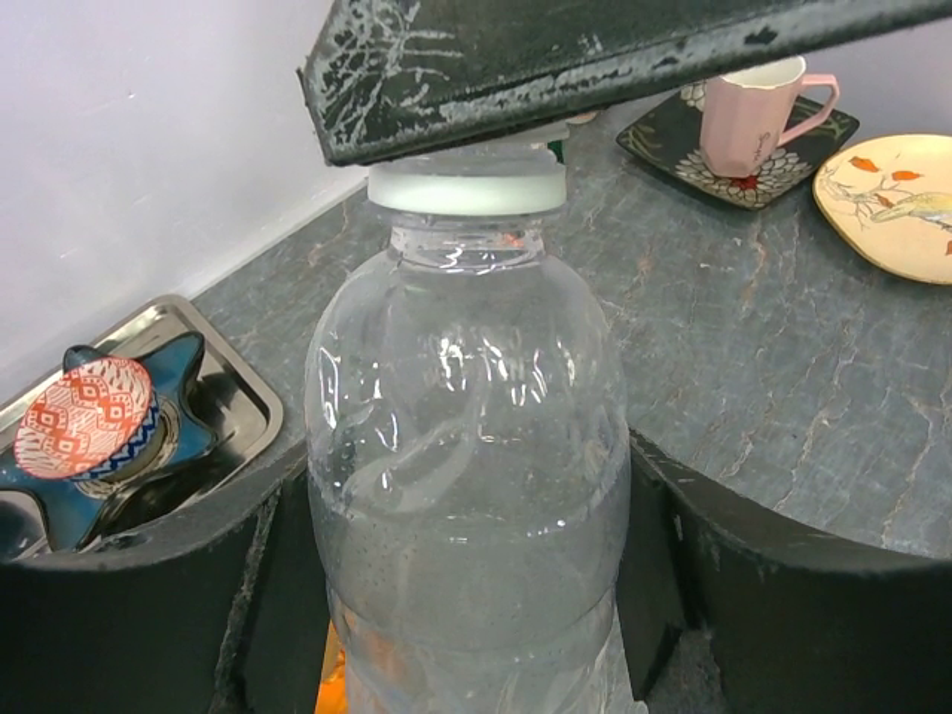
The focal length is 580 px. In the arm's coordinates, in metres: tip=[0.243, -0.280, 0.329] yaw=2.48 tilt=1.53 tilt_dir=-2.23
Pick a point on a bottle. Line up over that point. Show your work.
Bottle: pixel (467, 432)
Where the gripper would land: (478, 431)
Error right in the picture ≈ 0.007 m
Error up in the picture ≈ -0.032 m
Picture right, in the arm's axes = (cos(yaw), sin(yaw)) = (cos(2.48), sin(2.48)) = (-0.789, 0.614)
Picture up, in the arm's axes = (-sin(yaw), cos(yaw)) = (-0.614, -0.789)
Move = error right · picture right + error up · picture up = 0.007 · (-0.789, 0.614) + (-0.032) · (-0.614, -0.789) = (0.014, 0.030) m
Target = tip + move = (0.243, -0.280) + (0.014, 0.030) = (0.257, -0.250) m
Distance to move = √(0.014² + 0.030²) = 0.033 m
Lined up already (within 0.02 m)? 0.033 ≥ 0.02, so no
